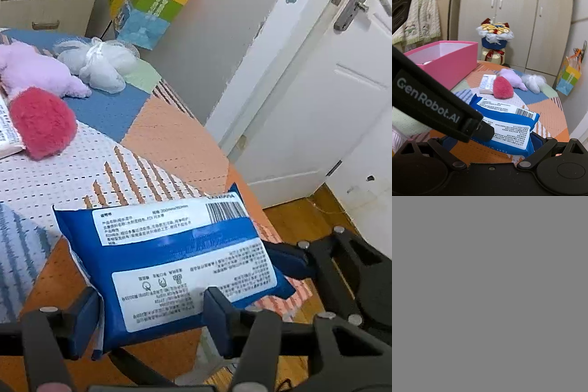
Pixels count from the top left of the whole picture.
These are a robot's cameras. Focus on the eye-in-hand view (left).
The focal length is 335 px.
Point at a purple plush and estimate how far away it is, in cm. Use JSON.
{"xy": [34, 69], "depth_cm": 29.2}
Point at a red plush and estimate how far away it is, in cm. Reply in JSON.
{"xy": [42, 124], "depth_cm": 25.2}
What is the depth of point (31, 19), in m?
0.906
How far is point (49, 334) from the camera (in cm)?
8.4
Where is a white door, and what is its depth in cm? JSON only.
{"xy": [348, 74], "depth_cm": 76.7}
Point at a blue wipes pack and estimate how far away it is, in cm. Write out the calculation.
Pixel: (173, 262)
Edges: (159, 201), (196, 327)
Size in the image = sqrt((196 - 159)^2 + (327 - 201)^2) = 131 px
Physical size ≈ 7.2 cm
Depth = focal length * physical size / size in the image = 335 * 7.2 / 131 = 18.4 cm
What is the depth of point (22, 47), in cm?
31.0
